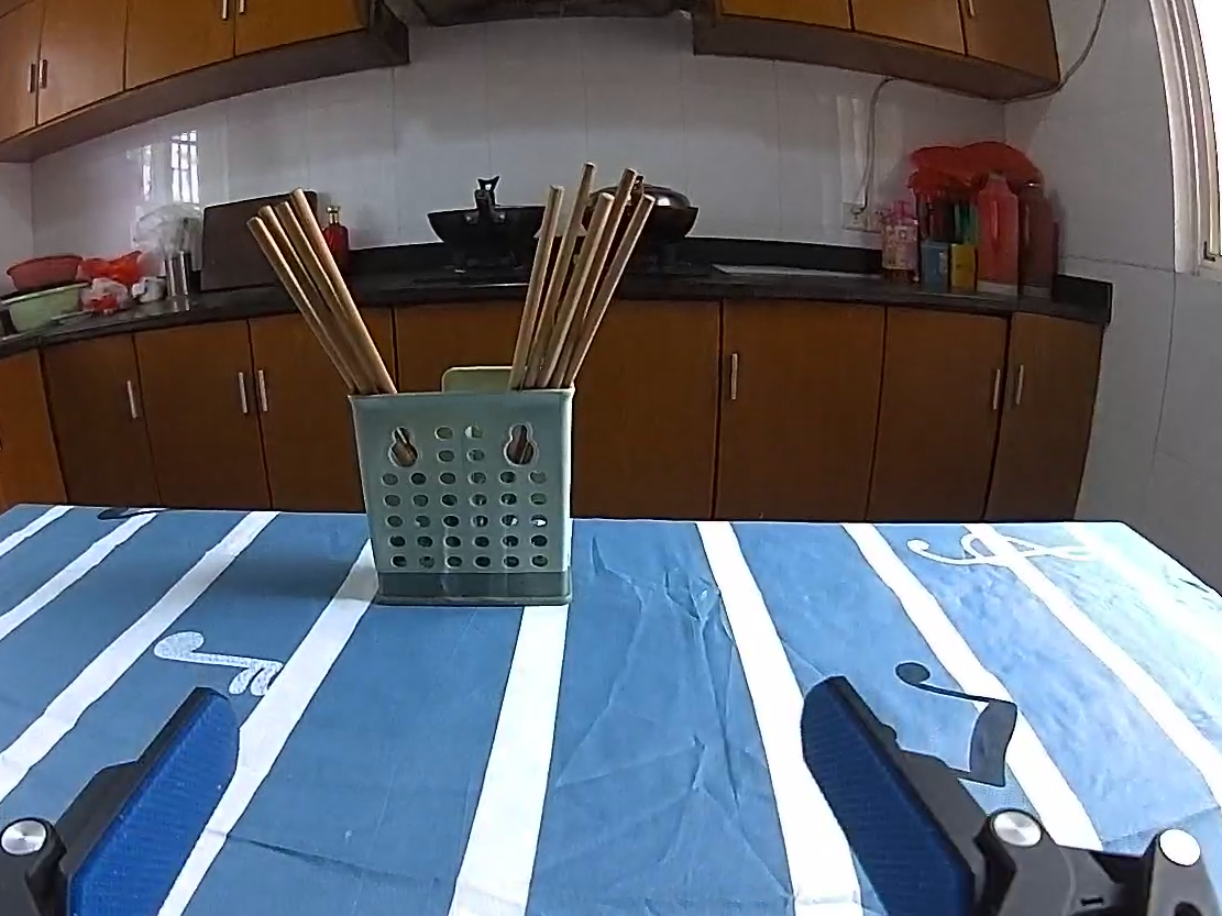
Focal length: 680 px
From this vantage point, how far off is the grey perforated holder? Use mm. 412
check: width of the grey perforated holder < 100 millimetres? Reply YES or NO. NO
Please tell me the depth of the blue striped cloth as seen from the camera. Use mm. 232
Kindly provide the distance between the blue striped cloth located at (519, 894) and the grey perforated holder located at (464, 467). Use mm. 251
